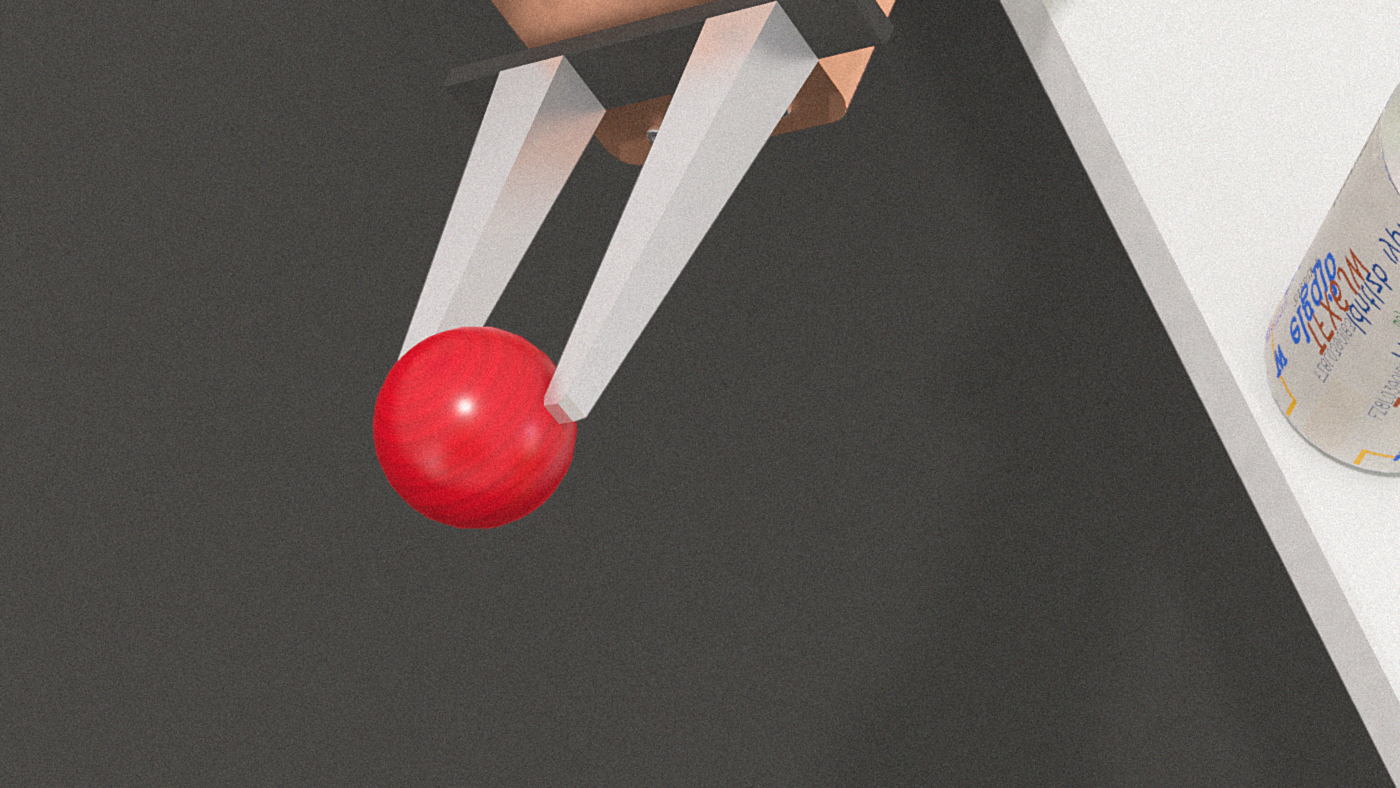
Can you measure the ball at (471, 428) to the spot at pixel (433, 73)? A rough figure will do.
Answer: Around 1.0 meters
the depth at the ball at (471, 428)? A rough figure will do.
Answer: Around 0.6 meters
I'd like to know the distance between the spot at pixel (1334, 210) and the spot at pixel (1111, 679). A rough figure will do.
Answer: Around 0.7 meters
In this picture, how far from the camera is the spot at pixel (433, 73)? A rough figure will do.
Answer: Around 1.6 meters
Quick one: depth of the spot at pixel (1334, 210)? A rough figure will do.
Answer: Around 0.9 meters
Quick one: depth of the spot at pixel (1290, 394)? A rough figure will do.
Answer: Around 0.9 meters
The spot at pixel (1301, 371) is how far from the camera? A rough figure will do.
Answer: Around 0.9 meters
